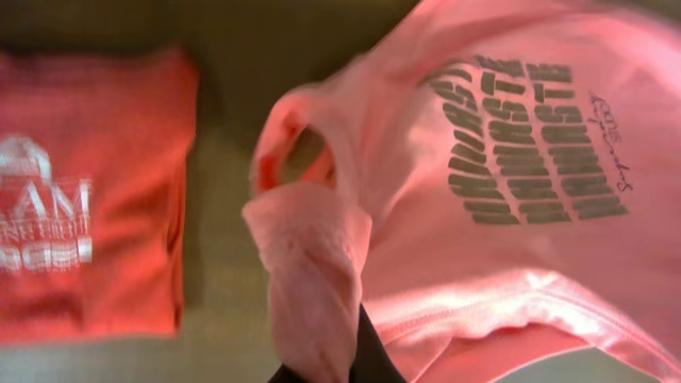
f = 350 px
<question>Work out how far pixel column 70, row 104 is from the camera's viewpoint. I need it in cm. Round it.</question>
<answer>Depth: 25 centimeters.</answer>
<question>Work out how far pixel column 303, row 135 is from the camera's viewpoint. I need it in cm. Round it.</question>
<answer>Depth: 33 centimeters.</answer>
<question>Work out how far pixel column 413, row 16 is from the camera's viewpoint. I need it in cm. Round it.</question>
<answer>Depth: 35 centimeters.</answer>
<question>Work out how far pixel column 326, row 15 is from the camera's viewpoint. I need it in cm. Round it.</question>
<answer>Depth: 33 centimeters.</answer>
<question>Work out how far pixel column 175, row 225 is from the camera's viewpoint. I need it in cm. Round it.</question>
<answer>Depth: 31 centimeters.</answer>
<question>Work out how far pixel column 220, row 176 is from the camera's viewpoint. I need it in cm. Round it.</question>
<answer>Depth: 33 centimeters.</answer>
